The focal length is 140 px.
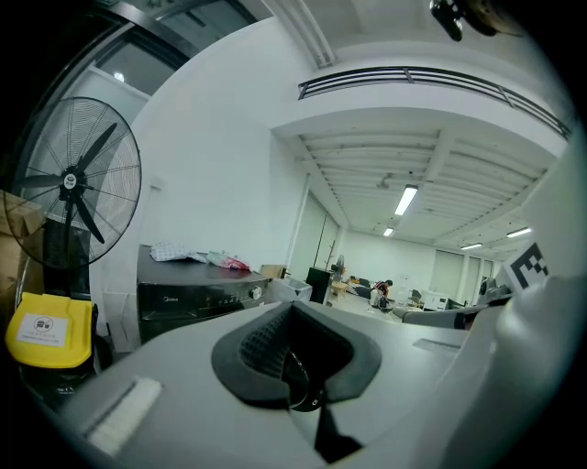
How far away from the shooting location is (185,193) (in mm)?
888

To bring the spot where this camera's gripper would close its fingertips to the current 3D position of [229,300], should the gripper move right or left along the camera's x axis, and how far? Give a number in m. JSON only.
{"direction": "left", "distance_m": 0.260}

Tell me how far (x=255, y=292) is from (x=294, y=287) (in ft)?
5.22

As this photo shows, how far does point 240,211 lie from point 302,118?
46.44 inches

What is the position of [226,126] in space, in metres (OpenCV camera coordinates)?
(-0.592, -0.984, 1.002)

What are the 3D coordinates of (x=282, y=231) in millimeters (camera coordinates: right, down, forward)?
(-126, -52, 2052)

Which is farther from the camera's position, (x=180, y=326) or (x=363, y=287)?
(x=363, y=287)

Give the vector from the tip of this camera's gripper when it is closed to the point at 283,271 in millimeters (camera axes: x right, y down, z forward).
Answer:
(-126, 525, 2014)

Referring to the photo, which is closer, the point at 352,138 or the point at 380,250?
the point at 352,138

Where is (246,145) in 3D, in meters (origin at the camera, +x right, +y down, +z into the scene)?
(-0.459, -0.916, 1.233)

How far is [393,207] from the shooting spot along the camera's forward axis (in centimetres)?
291.5

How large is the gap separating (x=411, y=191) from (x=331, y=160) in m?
1.37

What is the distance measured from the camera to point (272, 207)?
1.77m

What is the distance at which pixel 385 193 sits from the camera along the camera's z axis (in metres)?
2.52

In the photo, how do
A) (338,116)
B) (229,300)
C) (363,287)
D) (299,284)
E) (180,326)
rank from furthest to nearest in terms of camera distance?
(363,287)
(299,284)
(338,116)
(229,300)
(180,326)

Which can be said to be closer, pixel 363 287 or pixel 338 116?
pixel 338 116

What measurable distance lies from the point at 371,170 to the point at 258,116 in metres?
1.89

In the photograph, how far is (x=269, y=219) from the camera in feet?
5.73

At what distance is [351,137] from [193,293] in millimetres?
2173

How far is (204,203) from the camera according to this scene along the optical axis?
103.7 centimetres

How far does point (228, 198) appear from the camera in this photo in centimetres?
121.8

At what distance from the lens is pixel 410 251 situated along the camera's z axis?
4.44 metres

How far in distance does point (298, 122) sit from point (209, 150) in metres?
0.97

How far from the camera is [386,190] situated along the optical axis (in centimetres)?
240.8

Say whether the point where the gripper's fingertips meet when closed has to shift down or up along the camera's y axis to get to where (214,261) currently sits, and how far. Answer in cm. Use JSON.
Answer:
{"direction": "down", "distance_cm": 8.9}

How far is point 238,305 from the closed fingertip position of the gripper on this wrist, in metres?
0.57

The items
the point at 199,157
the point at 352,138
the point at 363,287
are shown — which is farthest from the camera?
the point at 363,287
